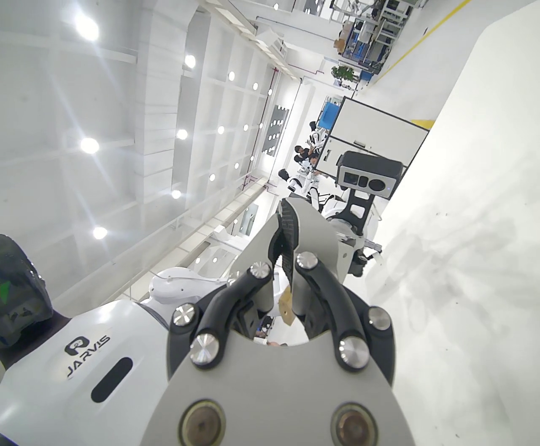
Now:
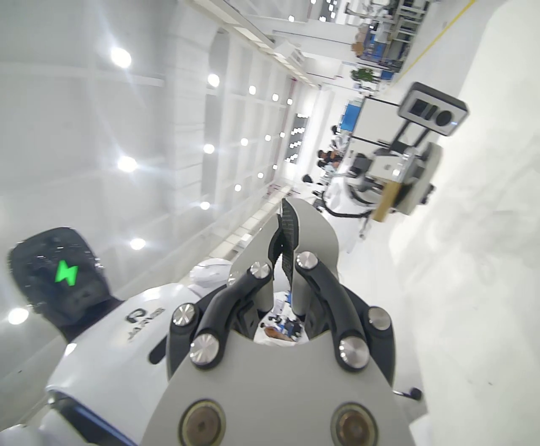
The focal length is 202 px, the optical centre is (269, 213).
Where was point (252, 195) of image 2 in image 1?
[227, 186]
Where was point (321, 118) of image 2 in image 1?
[300, 112]
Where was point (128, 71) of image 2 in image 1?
[96, 44]
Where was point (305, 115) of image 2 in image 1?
[285, 108]
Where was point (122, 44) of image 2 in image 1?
[89, 14]
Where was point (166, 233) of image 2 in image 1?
[132, 223]
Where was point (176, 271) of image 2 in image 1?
[142, 263]
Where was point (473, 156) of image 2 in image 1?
[451, 177]
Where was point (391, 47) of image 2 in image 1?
[372, 48]
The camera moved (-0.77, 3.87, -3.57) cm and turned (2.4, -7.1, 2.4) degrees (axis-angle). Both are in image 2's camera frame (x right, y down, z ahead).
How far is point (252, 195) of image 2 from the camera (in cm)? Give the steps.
Match in image 1: (227, 186)
Lens distortion: small
With the camera's turn undone = (227, 186) rotated by (-2.4, 7.1, -2.4) degrees = (252, 196)
Disparity in y = 196 - 195 = 1 px, too small to triangulate
Depth by eye ~ 660.1 cm
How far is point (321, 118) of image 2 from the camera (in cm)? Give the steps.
Match in image 1: (300, 112)
Lens distortion: small
With the camera's turn undone = (300, 112) rotated by (-2.4, 7.1, -2.4) degrees = (321, 118)
Disparity in x = 321 - 321 = 0 px, too small to triangulate
Depth by eye ~ 651.8 cm
